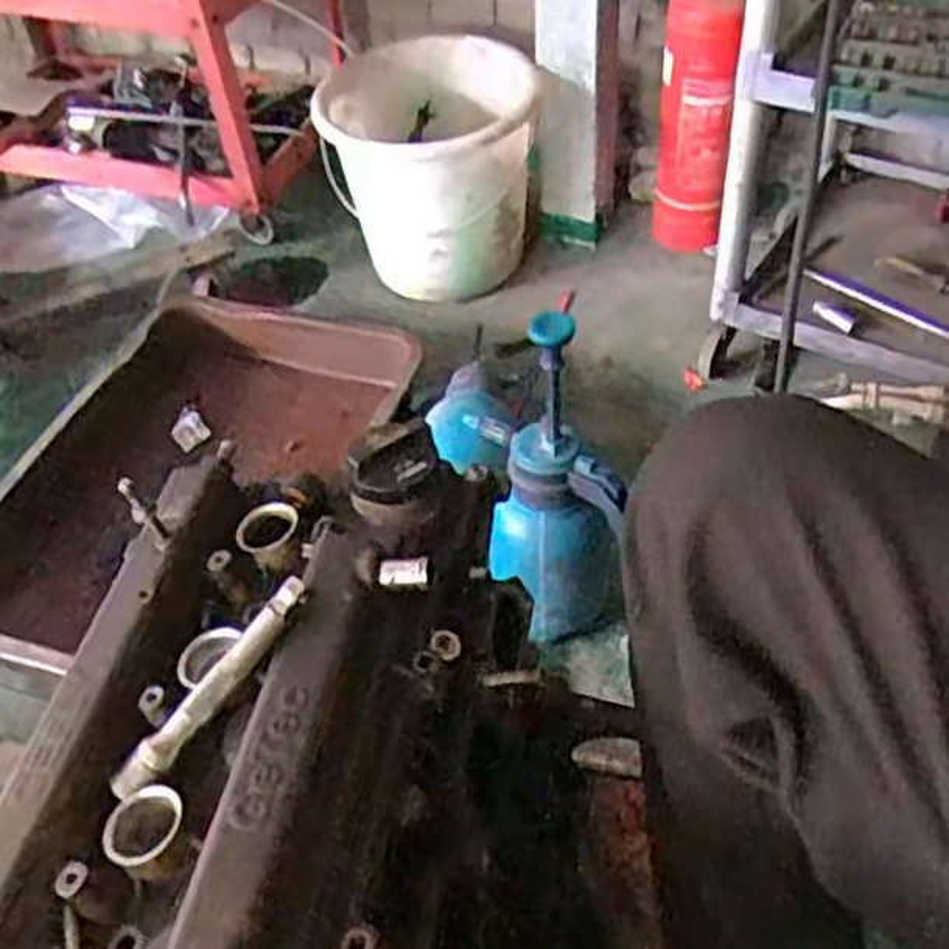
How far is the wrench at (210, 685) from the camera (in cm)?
47.2
